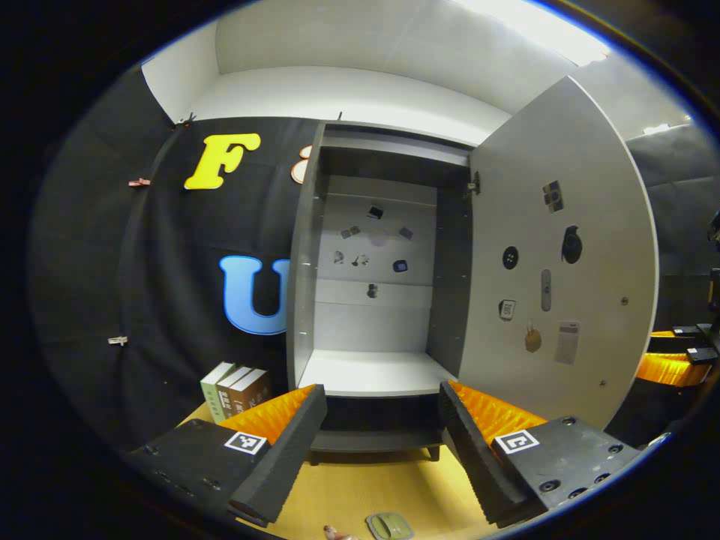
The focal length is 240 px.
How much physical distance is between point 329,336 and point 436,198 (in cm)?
62.7

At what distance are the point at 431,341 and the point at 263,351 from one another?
1.995ft

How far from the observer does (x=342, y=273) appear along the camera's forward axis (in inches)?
28.75

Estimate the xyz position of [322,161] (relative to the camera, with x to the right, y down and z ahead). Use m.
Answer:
(-0.098, -0.301, 0.529)

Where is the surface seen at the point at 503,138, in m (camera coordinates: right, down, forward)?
(0.272, -0.297, 0.338)

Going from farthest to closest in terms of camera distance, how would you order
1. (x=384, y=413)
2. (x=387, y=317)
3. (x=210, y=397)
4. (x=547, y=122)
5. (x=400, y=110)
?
(x=400, y=110)
(x=387, y=317)
(x=384, y=413)
(x=210, y=397)
(x=547, y=122)

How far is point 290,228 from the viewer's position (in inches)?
33.67

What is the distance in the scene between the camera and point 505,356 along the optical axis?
30.9 centimetres

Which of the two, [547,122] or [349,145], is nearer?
[547,122]

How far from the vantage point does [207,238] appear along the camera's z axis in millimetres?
763

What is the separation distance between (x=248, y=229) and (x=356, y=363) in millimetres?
643

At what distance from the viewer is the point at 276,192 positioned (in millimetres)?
841

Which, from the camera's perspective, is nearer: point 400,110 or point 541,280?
point 541,280

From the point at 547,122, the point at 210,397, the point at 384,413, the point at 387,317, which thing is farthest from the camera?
the point at 387,317

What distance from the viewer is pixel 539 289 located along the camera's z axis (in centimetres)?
26.3

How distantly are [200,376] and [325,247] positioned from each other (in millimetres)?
782

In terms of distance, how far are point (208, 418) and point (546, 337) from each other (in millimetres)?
927

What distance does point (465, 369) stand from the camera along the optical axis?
42.4cm

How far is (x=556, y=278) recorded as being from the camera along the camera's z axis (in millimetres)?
231

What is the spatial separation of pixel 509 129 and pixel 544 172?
157 millimetres

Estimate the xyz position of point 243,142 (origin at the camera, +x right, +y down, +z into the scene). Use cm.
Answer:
(-50.9, -61.3, 79.5)

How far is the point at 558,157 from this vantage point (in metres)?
0.211

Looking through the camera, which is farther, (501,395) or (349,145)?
(349,145)
